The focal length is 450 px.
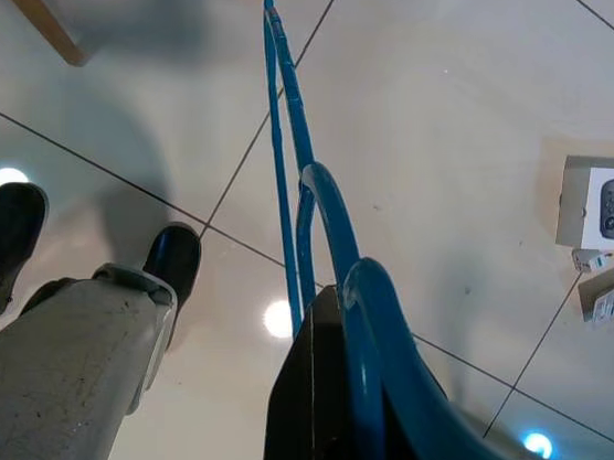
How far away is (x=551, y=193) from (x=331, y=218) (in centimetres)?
75.1

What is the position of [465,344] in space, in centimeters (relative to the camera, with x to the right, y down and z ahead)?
(26.3, 19.1, 74.1)

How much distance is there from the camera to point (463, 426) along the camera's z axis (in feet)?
0.199

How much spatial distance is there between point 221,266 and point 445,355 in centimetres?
39.7

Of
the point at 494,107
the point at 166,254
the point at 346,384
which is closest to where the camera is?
the point at 346,384

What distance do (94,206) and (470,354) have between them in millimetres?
632

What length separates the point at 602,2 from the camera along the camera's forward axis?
0.705 meters

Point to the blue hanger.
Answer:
(308,190)

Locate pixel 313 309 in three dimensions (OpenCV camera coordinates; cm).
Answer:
(0.1, 1.5, 8.3)

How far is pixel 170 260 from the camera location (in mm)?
595

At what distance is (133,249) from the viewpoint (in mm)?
631

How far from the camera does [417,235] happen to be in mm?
698

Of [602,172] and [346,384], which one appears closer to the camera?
[346,384]

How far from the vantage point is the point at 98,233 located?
24.46 inches

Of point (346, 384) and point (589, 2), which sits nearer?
point (346, 384)

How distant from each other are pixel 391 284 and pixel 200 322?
0.623 metres

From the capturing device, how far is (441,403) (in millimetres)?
61

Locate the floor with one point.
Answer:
(450, 124)

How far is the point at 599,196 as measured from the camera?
26.98 inches
